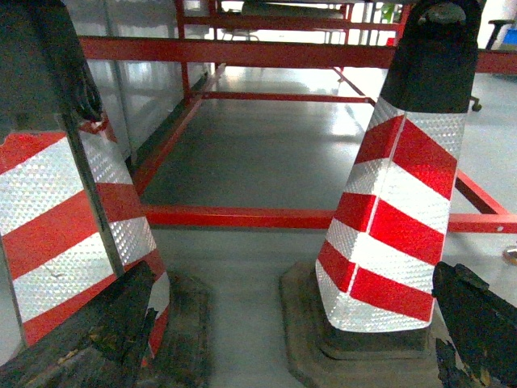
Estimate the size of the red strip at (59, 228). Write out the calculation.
Actual span ≈ 12.0 cm
Edges: (7, 259), (91, 211)
Span in the image = √((91 − 7)² + (259 − 211)²) = 97 px
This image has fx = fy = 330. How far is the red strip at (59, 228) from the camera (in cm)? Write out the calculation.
Depth = focal length × actual span / span in the image = 330 × 12.0 / 97 = 40.8 cm
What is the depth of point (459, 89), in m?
0.450
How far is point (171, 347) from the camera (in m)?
0.612
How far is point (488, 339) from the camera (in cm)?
7.8
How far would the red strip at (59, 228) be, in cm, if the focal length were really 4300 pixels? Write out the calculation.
Depth = focal length × actual span / span in the image = 4300 × 12.0 / 97 = 532.0 cm
